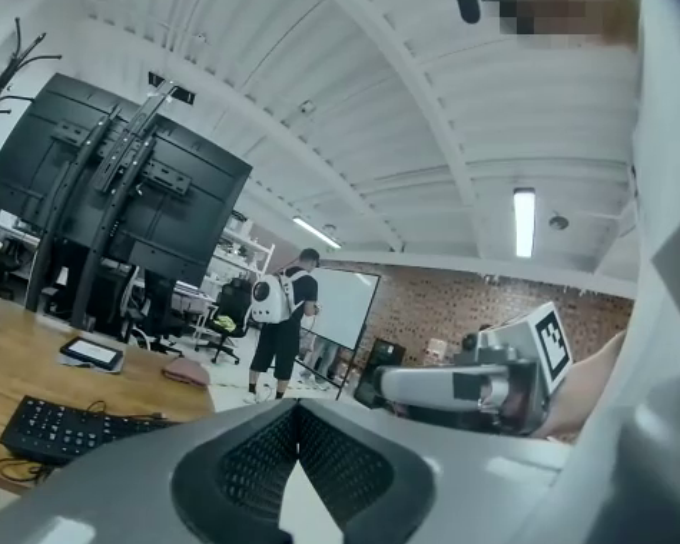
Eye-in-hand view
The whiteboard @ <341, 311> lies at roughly 251 centimetres from the camera.
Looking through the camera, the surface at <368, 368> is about 310 centimetres away.
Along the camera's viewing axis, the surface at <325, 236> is 407 centimetres out.
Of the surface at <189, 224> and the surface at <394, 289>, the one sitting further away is the surface at <394, 289>.
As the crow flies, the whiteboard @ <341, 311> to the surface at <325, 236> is 194 centimetres.
